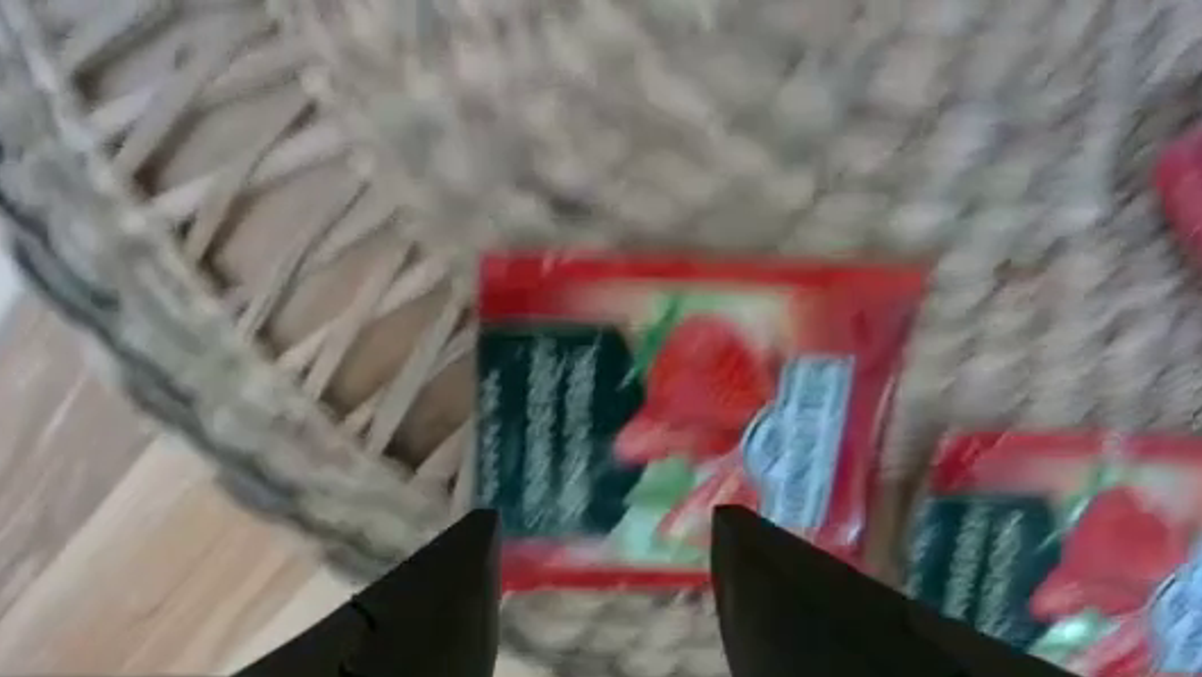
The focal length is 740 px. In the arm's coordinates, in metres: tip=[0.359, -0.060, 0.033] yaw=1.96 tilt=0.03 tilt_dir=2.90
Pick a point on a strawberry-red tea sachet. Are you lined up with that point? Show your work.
Strawberry-red tea sachet: pixel (687, 373)
Spot straight below the gripper: (594, 465)
Gap right in the picture ≈ 0.017 m
Gap up in the picture ≈ 0.018 m
Picture right, in the arm's axes = (cos(yaw), sin(yaw)) = (cos(1.96), sin(1.96)) = (-0.379, 0.925)
Picture up, in the arm's axes = (-sin(yaw), cos(yaw)) = (-0.925, -0.379)
Move = gap right · picture right + gap up · picture up = 0.017 · (-0.379, 0.925) + 0.018 · (-0.925, -0.379) = (-0.023, 0.009) m
Goal = tip + move = (0.359, -0.060) + (-0.023, 0.009) = (0.336, -0.051) m
Distance to move = √((-0.023)² + 0.009²) = 0.025 m
Lined up (within 0.02 m)? 0.025 ≥ 0.02, so no
